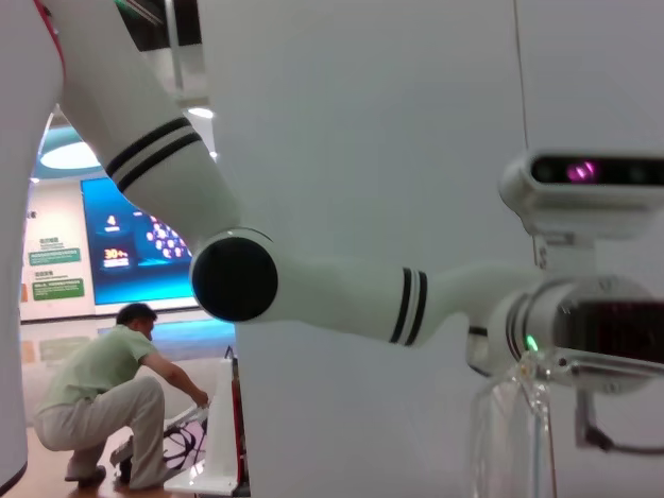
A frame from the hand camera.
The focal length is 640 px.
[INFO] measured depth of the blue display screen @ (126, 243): 16 ft
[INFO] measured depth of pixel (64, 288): 16 ft
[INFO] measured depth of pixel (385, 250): 3 ft
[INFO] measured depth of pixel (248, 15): 3 ft
